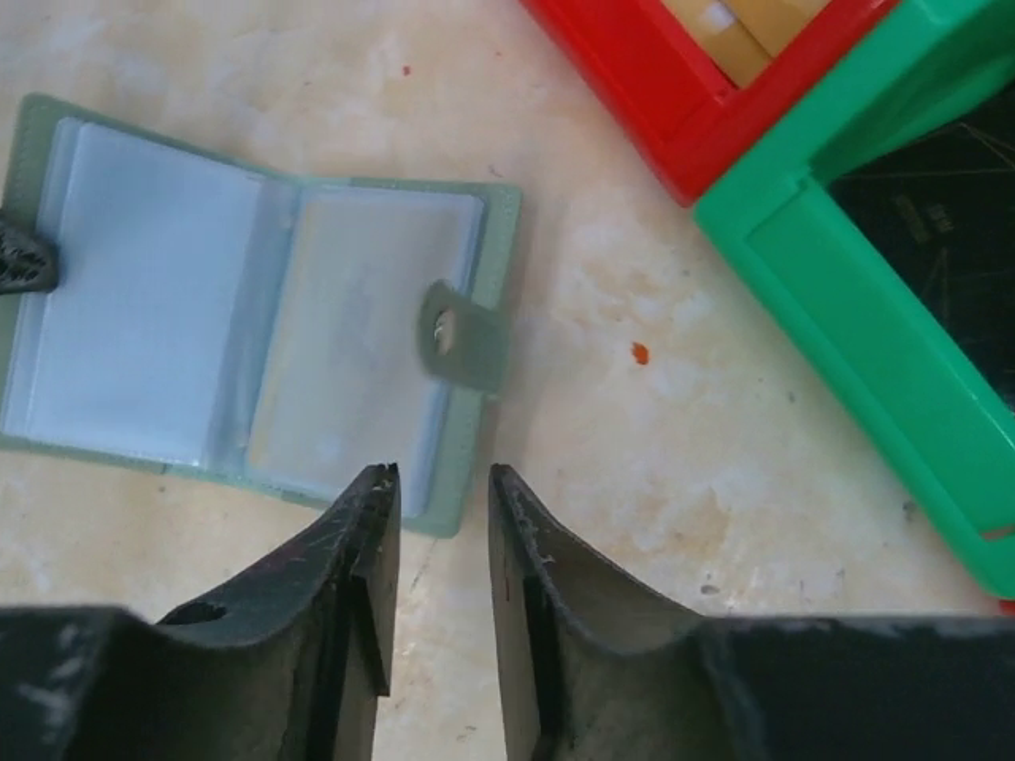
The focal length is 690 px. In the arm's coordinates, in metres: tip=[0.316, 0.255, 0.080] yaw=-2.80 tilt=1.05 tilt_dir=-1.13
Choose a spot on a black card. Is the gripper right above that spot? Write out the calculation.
Black card: at (988, 210)
Spot straight below the gripper: (471, 486)
Error right in the picture ≈ 0.144 m
Error up in the picture ≈ 0.074 m
Picture right, in the arm's axes = (cos(yaw), sin(yaw)) = (cos(-2.80), sin(-2.80)) = (-0.942, -0.335)
Picture up, in the arm's axes = (-sin(yaw), cos(yaw)) = (0.335, -0.942)
Move = error right · picture right + error up · picture up = 0.144 · (-0.942, -0.335) + 0.074 · (0.335, -0.942) = (-0.111, -0.118) m
Target = tip + move = (0.316, 0.255) + (-0.111, -0.118) = (0.205, 0.137) m
Length of the move = √((-0.111)² + (-0.118)²) = 0.162 m
Lined up (within 0.02 m)? 0.162 ≥ 0.02, so no
